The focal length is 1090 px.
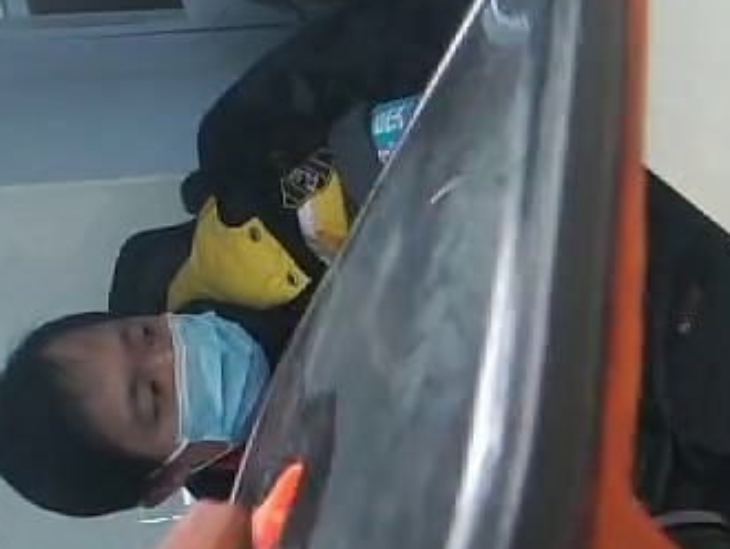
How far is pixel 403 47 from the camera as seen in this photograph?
3.928 feet

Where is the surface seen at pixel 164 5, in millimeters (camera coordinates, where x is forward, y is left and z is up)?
(2493, 452, 608)

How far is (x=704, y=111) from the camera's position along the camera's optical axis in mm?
688

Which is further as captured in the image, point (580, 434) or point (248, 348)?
point (248, 348)

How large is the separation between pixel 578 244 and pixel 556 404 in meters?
0.014

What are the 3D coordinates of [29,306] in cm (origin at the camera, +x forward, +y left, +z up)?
(149.4, 45.2, -4.4)

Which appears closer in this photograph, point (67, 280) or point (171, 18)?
point (67, 280)

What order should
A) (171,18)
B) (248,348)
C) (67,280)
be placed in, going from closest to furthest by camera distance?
(248,348) < (67,280) < (171,18)

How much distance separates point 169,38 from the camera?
2257 mm

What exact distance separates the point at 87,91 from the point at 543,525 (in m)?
1.898

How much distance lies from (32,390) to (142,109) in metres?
0.814

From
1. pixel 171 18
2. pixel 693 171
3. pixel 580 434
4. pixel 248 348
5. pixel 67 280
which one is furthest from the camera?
pixel 171 18

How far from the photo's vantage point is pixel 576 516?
7.8 cm

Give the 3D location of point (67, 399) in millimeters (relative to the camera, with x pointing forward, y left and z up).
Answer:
(1047, 282, -119)

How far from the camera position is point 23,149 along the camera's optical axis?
1595 millimetres

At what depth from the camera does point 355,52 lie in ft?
3.988

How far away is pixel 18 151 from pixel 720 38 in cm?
116.7

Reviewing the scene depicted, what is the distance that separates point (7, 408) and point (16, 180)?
1.686 feet

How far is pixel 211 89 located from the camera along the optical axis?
1879 mm

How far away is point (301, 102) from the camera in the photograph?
1.220 metres

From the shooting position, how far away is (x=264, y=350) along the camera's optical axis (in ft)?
3.831

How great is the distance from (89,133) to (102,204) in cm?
23.3

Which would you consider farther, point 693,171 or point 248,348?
point 248,348
